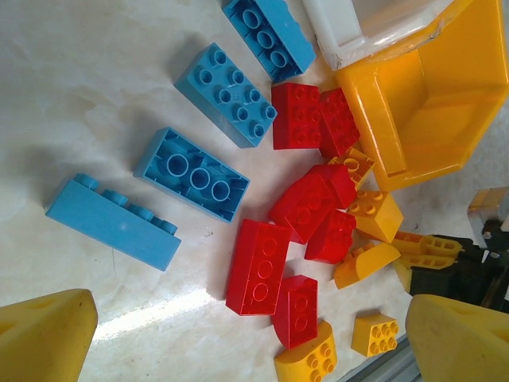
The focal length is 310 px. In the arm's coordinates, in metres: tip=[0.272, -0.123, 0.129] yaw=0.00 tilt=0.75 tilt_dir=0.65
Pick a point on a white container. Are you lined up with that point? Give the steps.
White container: at (354, 29)
Going straight down, the gripper lands at: (153, 254)
Gap right in the image ≈ 0.142 m
Gap up in the image ≈ 0.149 m
Image right, in the arm's axes = (cos(yaw), sin(yaw)) = (cos(0.00), sin(0.00)) = (1.000, 0.000)
Image up, in the arm's axes = (-sin(yaw), cos(yaw)) = (0.000, 1.000)
Move = gap right * image right + gap up * image up = 0.142 * (1.000, 0.000) + 0.149 * (0.000, 1.000) = (0.142, 0.149) m
New position = tip + move = (0.272, -0.123) + (0.142, 0.149) = (0.414, 0.026) m
Distance to move = sqrt(0.142^2 + 0.149^2) = 0.206 m
Lined up (within 0.02 m)? 0.206 >= 0.02, so no
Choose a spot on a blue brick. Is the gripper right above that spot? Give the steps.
Blue brick: at (131, 230)
Going straight down, the gripper lands at: (153, 254)
Gap right in the image ≈ -0.011 m
Gap up in the image ≈ 0.013 m
Image right, in the arm's axes = (cos(yaw), sin(yaw)) = (cos(0.00), sin(0.00)) = (1.000, 0.000)
Image up, in the arm's axes = (-sin(yaw), cos(yaw)) = (0.000, 1.000)
Move = gap right * image right + gap up * image up = -0.011 * (1.000, 0.000) + 0.013 * (0.000, 1.000) = (-0.011, 0.013) m
New position = tip + move = (0.272, -0.123) + (-0.011, 0.013) = (0.261, -0.110) m
Distance to move = sqrt((-0.011)^2 + 0.013^2) = 0.017 m
Lined up (within 0.02 m)? 0.017 < 0.02, so yes
